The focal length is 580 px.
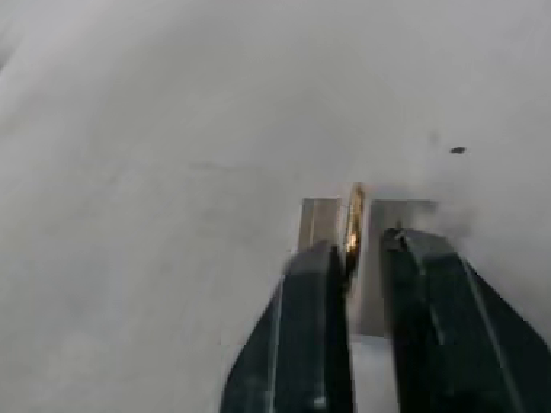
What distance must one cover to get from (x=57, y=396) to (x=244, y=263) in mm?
51

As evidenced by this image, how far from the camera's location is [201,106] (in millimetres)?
157

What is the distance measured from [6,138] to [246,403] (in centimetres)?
13.3

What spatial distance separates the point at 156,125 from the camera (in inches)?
6.20

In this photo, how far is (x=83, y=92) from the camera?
16.8cm

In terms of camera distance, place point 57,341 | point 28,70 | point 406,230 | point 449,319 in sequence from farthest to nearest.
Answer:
point 28,70 > point 57,341 > point 406,230 > point 449,319

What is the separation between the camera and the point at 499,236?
0.123 m

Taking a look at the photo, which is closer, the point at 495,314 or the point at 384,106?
the point at 495,314

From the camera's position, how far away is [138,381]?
0.413 feet

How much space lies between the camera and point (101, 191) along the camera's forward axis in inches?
5.97

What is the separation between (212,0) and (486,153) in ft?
0.308

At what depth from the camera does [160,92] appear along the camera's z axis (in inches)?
6.39

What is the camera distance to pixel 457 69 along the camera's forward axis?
0.483 ft

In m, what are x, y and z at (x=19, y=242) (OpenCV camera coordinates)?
(-0.065, 0.009, 0.150)

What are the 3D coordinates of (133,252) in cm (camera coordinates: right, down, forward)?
(-3.5, 1.1, 14.1)

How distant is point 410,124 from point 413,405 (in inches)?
3.40

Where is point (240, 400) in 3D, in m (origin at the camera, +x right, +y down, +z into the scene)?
(-0.004, 0.022, 0.064)

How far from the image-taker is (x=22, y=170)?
6.31 inches

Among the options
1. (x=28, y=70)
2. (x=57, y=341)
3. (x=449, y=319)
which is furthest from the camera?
(x=28, y=70)

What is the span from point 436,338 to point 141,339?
82 mm

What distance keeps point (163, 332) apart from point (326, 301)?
2.59 inches

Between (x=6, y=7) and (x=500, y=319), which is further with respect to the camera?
(x=6, y=7)

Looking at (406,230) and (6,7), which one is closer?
(406,230)
